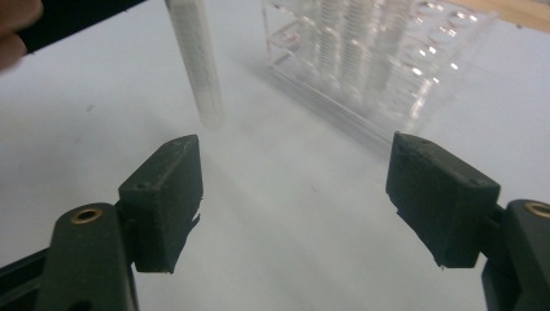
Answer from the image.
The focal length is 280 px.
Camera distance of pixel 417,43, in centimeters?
17.8 cm.
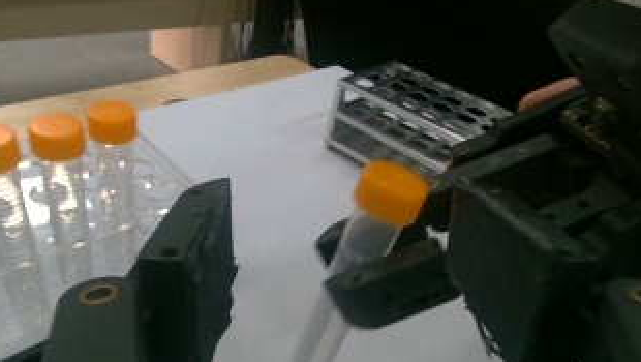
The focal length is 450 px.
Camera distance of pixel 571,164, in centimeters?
16.0 cm.
